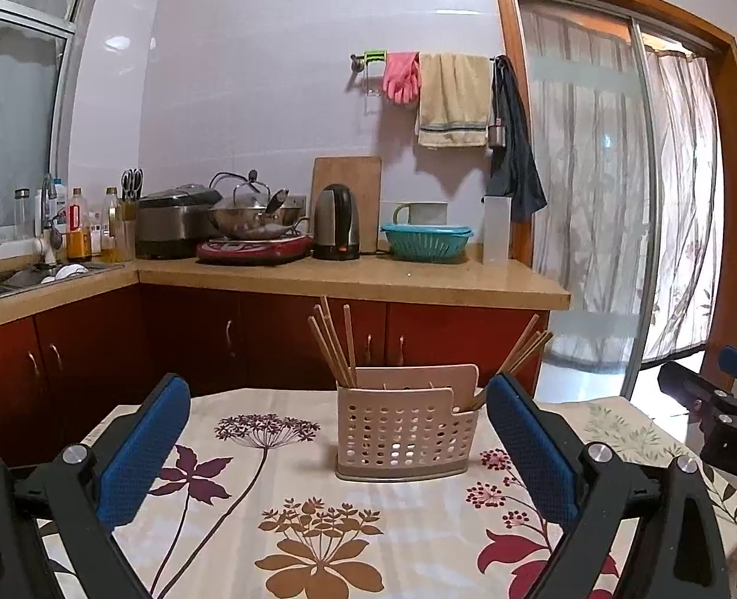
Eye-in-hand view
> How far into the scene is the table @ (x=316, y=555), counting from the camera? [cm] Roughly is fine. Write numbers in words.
Thirty-one centimetres
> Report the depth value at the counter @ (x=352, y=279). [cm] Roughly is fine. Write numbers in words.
Eighty centimetres
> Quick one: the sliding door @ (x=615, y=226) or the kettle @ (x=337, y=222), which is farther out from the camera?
The sliding door
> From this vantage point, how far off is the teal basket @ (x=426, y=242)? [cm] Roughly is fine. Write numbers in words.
One hundred three centimetres
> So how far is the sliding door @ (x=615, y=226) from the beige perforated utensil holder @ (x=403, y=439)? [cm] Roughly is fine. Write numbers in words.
One hundred forty-seven centimetres
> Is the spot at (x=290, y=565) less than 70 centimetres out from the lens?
Yes
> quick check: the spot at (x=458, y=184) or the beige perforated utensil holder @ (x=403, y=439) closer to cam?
The beige perforated utensil holder @ (x=403, y=439)
